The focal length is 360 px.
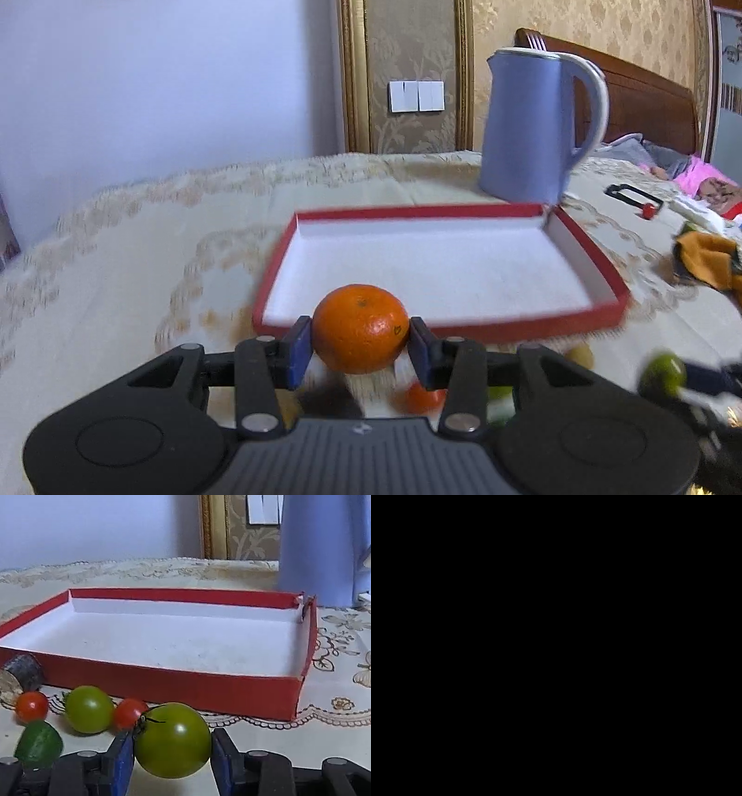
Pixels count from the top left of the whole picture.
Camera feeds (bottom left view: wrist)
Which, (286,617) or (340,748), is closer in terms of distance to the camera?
(340,748)

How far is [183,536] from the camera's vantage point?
3.534 feet

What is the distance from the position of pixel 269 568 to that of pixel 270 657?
1.245 ft

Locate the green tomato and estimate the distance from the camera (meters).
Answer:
[174, 739], 0.130 meters

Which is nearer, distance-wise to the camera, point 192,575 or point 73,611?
point 73,611

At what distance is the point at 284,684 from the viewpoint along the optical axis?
23.4 cm

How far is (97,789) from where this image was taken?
0.292 feet

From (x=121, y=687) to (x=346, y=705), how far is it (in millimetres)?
176

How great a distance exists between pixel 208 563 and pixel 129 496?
1.498 feet

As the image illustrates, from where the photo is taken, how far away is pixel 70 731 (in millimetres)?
250

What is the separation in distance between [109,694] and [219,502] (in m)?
0.795

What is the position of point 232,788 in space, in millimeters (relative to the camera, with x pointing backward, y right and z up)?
(-93, 13, -39)

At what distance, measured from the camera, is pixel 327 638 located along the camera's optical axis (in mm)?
365

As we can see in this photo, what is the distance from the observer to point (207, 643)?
0.369m

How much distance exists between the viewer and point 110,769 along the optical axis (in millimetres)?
94

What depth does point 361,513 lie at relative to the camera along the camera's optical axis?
0.409 m

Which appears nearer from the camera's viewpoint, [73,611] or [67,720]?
[67,720]

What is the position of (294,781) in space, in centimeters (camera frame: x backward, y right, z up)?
(-8.0, 2.6, -3.3)
